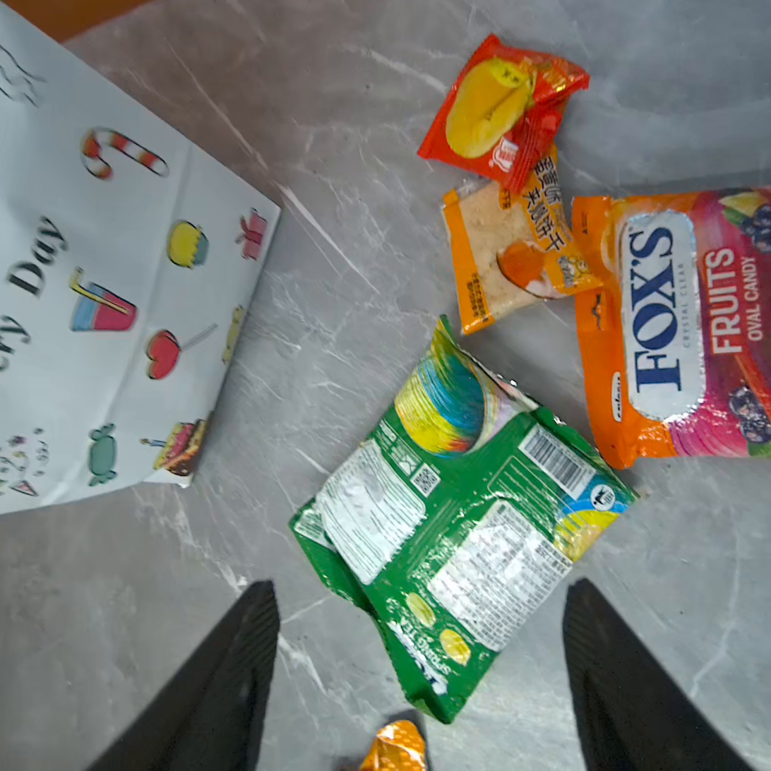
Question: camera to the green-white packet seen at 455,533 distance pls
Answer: 244 millimeters

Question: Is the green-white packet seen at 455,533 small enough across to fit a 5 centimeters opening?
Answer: no

